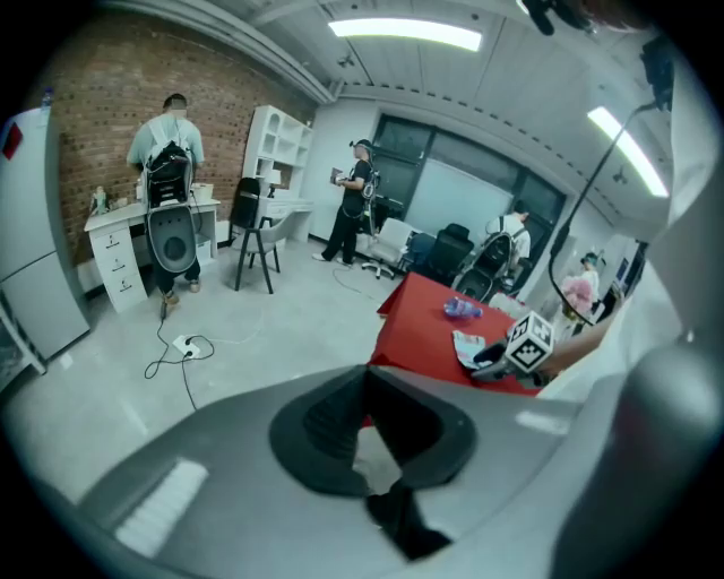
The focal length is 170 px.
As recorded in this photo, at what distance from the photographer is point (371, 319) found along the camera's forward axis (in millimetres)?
1701

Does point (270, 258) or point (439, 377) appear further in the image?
point (270, 258)

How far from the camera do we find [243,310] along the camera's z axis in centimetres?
125.3

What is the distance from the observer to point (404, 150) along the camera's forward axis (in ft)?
8.230

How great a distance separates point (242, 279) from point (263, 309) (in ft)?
1.705

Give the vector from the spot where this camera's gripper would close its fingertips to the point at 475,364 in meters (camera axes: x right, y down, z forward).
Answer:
(0.281, 0.160, 0.259)

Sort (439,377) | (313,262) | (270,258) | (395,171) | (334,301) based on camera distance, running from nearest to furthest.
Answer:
(439,377) < (334,301) < (270,258) < (313,262) < (395,171)

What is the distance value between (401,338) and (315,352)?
96.0 cm

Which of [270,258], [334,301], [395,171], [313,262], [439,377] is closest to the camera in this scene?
[439,377]

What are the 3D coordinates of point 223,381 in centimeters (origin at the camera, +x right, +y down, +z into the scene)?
(-82.1, 58.3, 74.6)

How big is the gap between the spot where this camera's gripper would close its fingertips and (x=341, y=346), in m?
1.287

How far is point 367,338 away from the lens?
4.778 feet

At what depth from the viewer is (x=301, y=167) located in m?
2.475

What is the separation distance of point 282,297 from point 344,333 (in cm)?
69.2

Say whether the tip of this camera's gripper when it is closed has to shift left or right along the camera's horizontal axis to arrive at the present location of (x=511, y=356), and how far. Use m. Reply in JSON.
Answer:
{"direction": "right", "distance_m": 0.281}

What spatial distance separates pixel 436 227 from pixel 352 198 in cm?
160.9

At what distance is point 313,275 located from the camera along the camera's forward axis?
208.7 cm

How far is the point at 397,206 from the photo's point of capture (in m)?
2.905

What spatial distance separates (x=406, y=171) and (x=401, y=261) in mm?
1629

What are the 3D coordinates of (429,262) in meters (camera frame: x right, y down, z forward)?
(0.922, -0.274, 2.308)

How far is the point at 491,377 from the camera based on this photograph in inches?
12.07

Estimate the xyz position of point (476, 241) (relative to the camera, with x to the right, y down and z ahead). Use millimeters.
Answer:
(1998, -725, 2659)

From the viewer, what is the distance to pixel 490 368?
0.310 meters

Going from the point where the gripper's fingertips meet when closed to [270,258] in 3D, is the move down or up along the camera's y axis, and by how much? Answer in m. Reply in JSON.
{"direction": "up", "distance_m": 0.375}

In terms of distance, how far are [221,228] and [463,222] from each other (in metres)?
3.751

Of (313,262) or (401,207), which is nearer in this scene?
(313,262)

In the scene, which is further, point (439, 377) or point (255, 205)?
point (255, 205)
